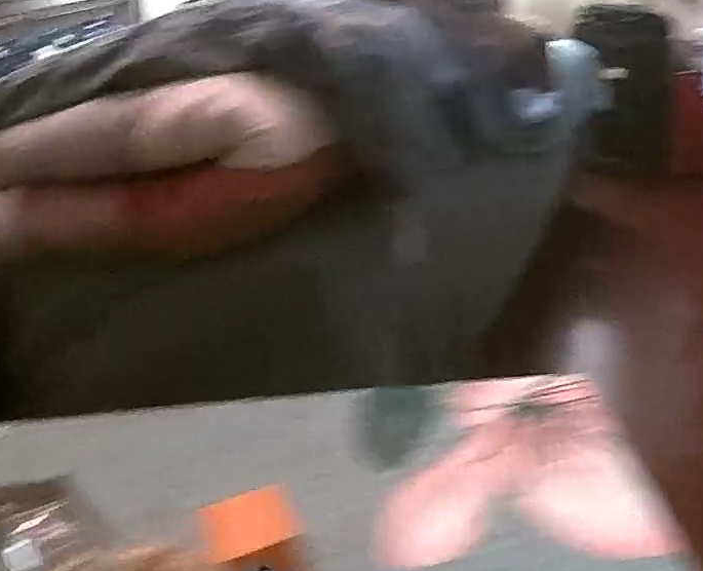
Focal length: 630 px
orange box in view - Yes.
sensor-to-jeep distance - Jeep not visible.
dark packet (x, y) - x=35, y=539
